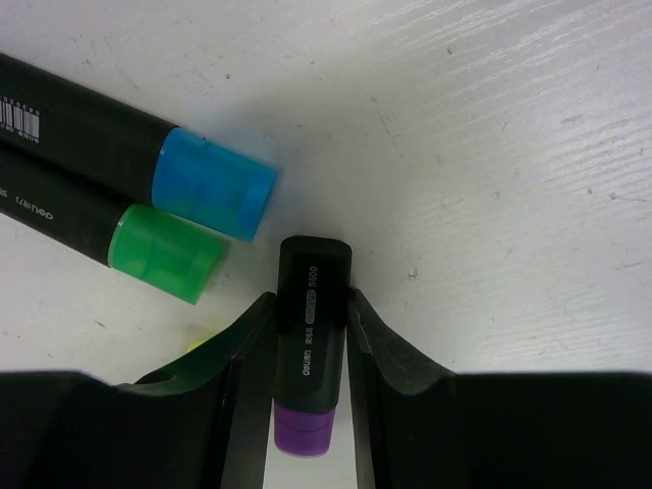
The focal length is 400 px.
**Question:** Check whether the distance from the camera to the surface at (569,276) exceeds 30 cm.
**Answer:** nope

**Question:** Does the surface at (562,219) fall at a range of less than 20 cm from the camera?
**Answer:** yep

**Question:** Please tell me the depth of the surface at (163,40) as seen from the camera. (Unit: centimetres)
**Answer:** 11.1 cm

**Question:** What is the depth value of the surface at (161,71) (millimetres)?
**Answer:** 115 mm

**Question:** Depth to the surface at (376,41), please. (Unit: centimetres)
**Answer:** 10.5 cm

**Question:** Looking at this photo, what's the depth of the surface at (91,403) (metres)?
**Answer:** 0.035 m

